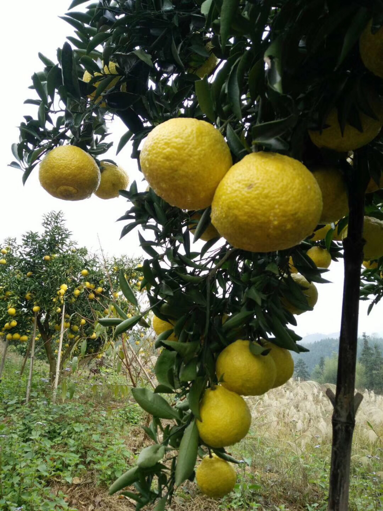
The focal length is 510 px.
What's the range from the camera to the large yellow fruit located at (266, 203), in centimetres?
45.3 centimetres, roughly.

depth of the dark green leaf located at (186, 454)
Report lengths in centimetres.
55.8 centimetres, roughly.

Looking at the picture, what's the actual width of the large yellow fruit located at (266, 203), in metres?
Around 0.091 metres across.

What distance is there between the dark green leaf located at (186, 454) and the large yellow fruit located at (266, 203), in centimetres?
Just about 29.5 centimetres.

